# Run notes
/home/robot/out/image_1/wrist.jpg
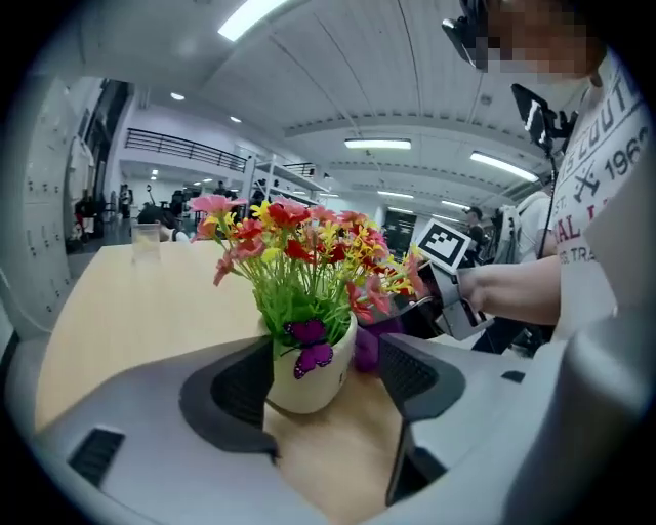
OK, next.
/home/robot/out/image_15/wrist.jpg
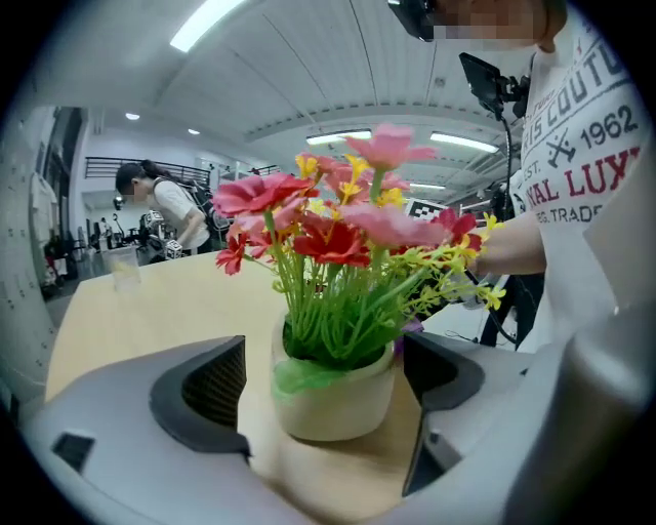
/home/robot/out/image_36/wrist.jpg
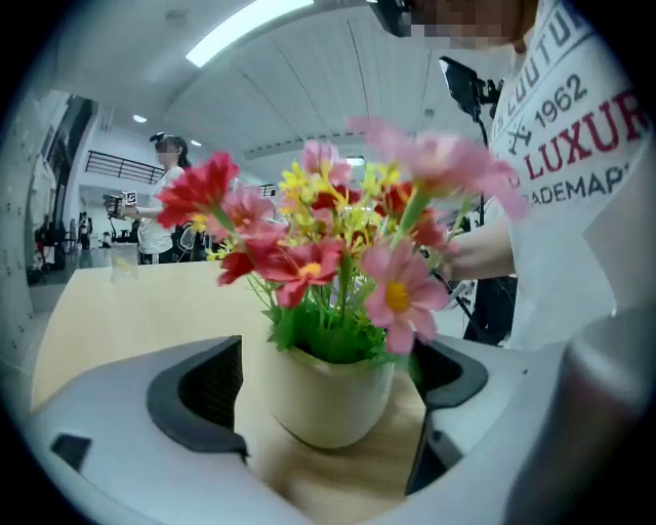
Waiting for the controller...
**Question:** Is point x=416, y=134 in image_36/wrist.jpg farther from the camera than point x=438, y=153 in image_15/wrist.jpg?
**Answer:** No

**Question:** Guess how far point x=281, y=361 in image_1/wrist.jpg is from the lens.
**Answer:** 11.2 centimetres

